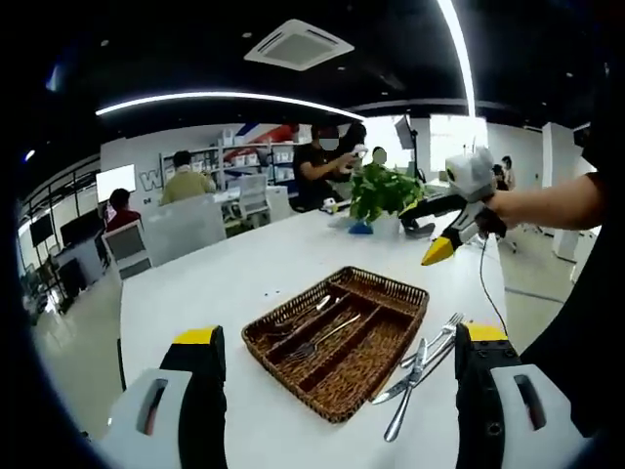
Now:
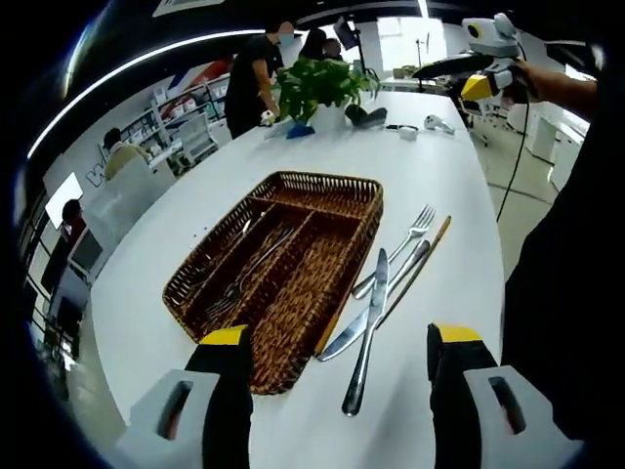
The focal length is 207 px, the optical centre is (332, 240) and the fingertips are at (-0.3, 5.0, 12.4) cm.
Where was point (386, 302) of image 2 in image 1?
[422, 372]
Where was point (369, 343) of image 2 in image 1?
[408, 396]
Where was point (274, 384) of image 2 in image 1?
[337, 414]
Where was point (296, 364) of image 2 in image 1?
[355, 404]
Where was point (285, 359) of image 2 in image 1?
[347, 400]
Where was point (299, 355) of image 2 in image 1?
[358, 399]
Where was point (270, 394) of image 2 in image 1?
[332, 421]
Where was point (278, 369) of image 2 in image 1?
[341, 406]
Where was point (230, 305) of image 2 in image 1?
[304, 357]
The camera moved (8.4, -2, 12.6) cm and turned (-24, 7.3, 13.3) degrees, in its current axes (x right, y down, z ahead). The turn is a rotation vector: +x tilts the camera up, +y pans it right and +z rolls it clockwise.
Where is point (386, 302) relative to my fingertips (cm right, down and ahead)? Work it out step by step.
Match in image 1: (422, 372)
Lens distortion: too large to triangulate
Depth ≈ 24.5 cm
Right of the camera ≈ 6.7 cm
Down from the camera ≈ 7.7 cm
Offset = (right, down, depth) − fingertips = (6.7, 7.7, 24.5) − (-0.3, 5.0, 12.4) = (7.0, 2.7, 12.1) cm
Is that point where the fingertips would close? no
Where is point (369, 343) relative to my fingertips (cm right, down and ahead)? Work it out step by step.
Match in image 1: (408, 396)
Lens distortion: too large to triangulate
Depth ≈ 21.3 cm
Right of the camera ≈ 4.2 cm
Down from the camera ≈ 11.7 cm
Offset = (right, down, depth) − fingertips = (4.2, 11.7, 21.3) − (-0.3, 5.0, 12.4) = (4.5, 6.7, 8.9) cm
Is that point where the fingertips would close? no
